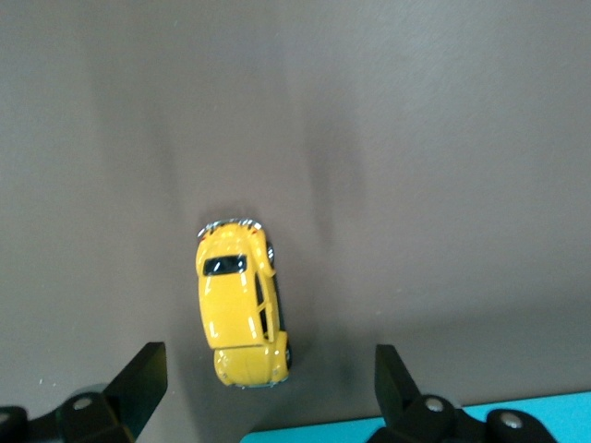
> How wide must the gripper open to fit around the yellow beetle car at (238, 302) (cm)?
~4.7 centimetres
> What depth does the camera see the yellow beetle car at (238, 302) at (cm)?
~20.8 centimetres
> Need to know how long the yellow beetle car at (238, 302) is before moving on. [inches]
~4.2 inches
